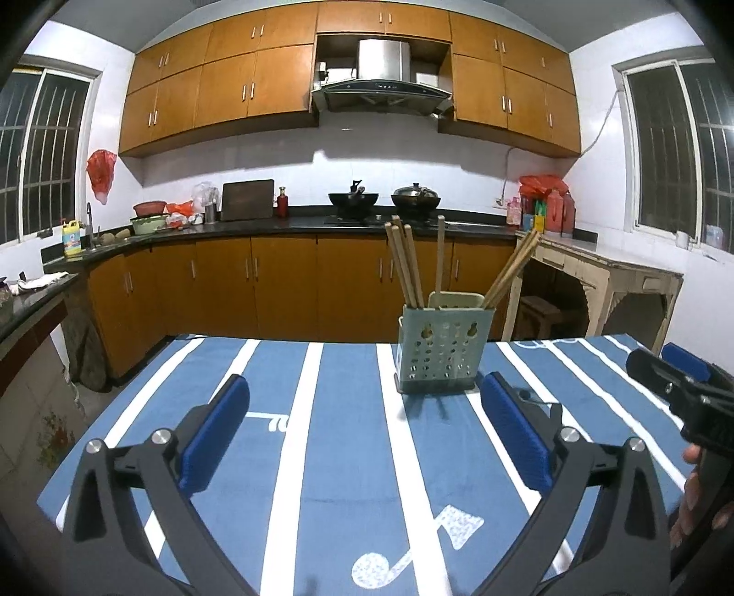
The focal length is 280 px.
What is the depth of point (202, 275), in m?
1.504
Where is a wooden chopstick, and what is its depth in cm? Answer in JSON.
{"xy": [408, 230], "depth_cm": 29.0}
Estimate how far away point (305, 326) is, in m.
1.656
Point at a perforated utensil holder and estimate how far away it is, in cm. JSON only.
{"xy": [442, 342], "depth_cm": 38.6}
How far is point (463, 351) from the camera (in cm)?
39.6
